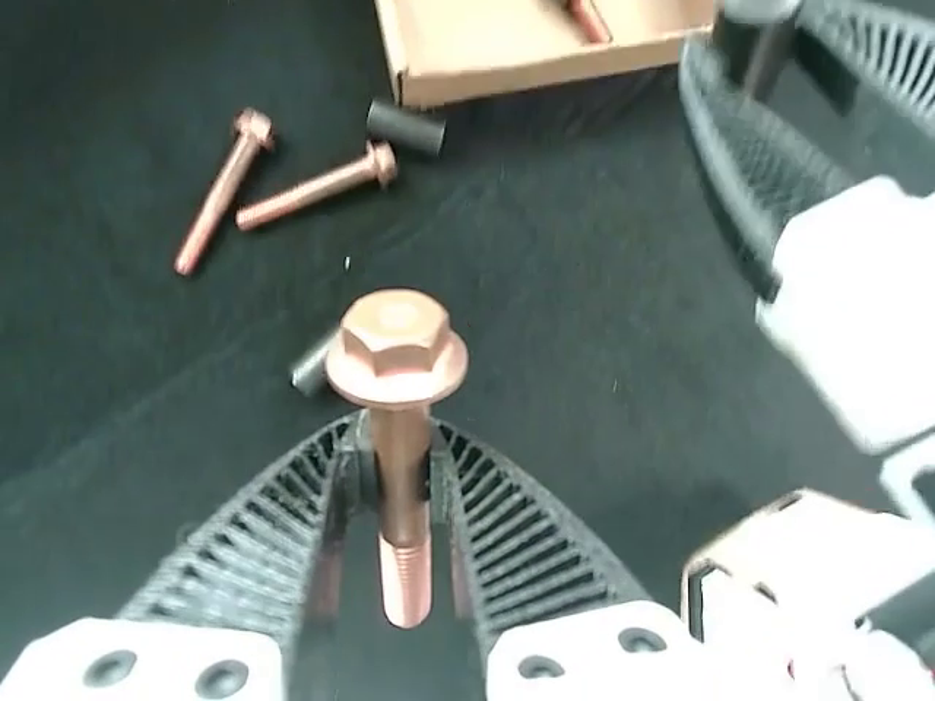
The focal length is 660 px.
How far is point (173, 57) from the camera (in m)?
0.300
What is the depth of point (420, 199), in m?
0.308
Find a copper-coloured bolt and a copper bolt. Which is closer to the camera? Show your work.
Copper-coloured bolt: pixel (398, 358), depth ≈ 10.7 cm
Copper bolt: pixel (377, 164), depth ≈ 30.2 cm
Depths: 10.7 < 30.2
Closer to the camera: copper-coloured bolt
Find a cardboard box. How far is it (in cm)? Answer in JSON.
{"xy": [453, 50], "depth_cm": 32.0}
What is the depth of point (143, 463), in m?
0.294
